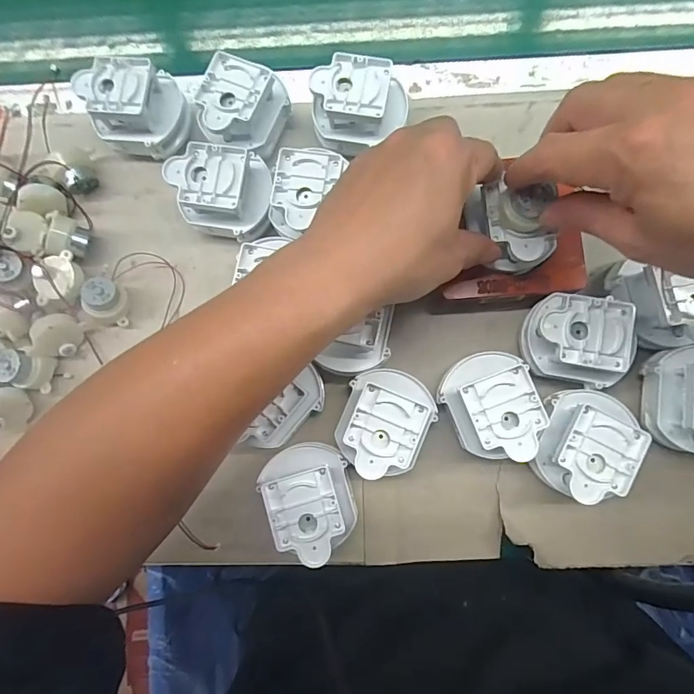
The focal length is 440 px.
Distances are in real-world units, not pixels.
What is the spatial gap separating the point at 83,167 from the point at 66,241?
2.69 inches

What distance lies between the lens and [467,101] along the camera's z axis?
1.119 ft

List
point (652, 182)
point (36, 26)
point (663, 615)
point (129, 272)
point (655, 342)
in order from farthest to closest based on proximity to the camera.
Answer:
point (663, 615) > point (36, 26) > point (129, 272) > point (655, 342) > point (652, 182)

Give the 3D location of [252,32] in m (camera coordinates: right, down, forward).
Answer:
(-0.080, -0.266, 0.369)

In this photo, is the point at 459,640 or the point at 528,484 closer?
the point at 459,640

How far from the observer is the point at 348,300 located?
20.0 centimetres

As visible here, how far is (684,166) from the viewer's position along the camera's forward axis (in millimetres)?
168

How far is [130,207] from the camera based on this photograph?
13.83 inches

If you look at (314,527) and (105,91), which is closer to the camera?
(314,527)

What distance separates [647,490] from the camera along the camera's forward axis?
0.307 meters

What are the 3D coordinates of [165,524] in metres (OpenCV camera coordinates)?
(-0.094, 0.093, 0.227)

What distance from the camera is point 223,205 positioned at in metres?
0.299

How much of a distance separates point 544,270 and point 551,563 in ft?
0.661

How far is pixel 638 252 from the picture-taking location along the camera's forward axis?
20.7 cm

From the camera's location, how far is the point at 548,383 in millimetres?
329

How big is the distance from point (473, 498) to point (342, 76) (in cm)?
31.3

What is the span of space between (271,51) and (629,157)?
0.311 meters

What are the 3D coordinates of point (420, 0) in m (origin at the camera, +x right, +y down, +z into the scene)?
(0.062, -0.293, 0.369)

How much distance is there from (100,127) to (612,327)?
1.283 feet

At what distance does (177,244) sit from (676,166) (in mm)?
319

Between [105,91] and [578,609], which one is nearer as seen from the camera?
[578,609]

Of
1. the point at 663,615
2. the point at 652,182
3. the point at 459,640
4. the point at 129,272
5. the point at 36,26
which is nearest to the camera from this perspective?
the point at 652,182

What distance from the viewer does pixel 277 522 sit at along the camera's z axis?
10.72 inches
